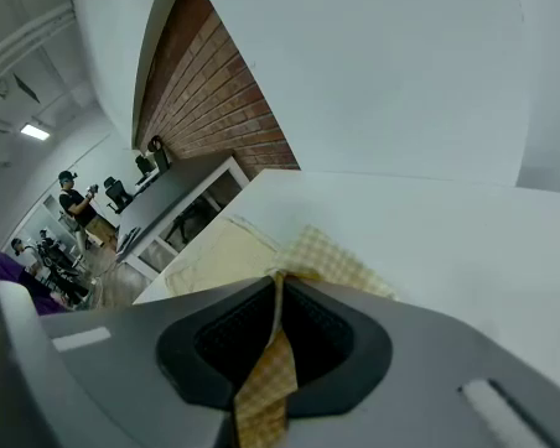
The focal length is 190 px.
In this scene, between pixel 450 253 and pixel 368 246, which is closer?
pixel 450 253

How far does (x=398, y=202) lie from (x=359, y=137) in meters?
0.120

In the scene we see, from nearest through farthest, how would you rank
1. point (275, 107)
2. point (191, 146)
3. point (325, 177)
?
point (275, 107), point (325, 177), point (191, 146)

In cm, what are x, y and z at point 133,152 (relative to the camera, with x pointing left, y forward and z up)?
(358.9, 361.5, 156.6)

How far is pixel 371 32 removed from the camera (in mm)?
132

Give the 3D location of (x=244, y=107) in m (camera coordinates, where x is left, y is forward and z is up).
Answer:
(0.144, 0.642, 0.460)

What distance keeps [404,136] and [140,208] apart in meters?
1.429

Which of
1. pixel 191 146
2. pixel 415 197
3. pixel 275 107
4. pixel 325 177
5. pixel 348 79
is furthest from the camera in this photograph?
pixel 191 146

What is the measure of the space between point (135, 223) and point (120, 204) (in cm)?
390.4

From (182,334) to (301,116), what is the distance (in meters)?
0.351

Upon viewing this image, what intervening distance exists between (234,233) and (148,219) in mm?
731

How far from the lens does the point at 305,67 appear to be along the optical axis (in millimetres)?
220

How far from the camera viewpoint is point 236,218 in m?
0.437

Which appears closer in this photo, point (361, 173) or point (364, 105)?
point (364, 105)

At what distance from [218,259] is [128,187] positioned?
5.024 m

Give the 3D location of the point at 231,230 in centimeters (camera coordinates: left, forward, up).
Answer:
(10.7, 41.0, -1.7)

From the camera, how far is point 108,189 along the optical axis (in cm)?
319.1

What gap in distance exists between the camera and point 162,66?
0.697 meters

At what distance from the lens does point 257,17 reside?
7.12 inches

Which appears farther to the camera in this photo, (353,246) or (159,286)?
(159,286)

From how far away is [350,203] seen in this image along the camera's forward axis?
0.991 feet

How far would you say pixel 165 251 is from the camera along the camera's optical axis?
2163 mm

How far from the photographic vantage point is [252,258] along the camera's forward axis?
323 millimetres
